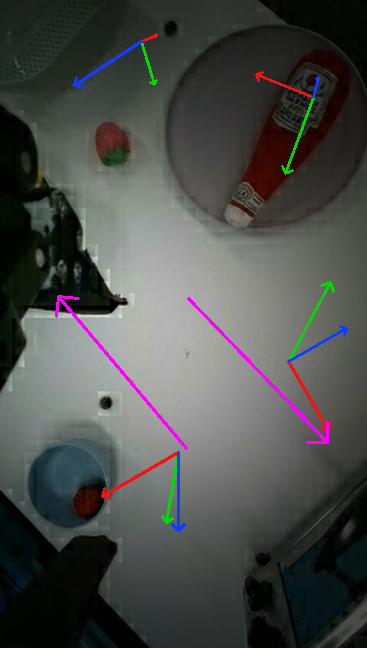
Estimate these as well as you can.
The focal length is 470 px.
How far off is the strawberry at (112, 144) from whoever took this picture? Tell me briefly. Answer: 55.0cm.
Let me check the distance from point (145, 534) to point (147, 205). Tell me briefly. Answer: Approximately 41.0cm.
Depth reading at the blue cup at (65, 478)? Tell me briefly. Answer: Its depth is about 58.5cm.
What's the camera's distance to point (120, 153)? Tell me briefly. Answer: Point (120, 153) sits about 56.1cm away.
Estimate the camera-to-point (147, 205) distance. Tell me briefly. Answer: Approximately 58.1cm.
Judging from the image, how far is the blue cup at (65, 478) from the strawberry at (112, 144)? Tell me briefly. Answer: Around 40.7cm, point to point.
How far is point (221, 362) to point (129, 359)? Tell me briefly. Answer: I get 11.5cm.
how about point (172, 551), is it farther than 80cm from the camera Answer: no
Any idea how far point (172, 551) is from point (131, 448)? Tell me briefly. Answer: Approximately 13.9cm.
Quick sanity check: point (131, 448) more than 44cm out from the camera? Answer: yes
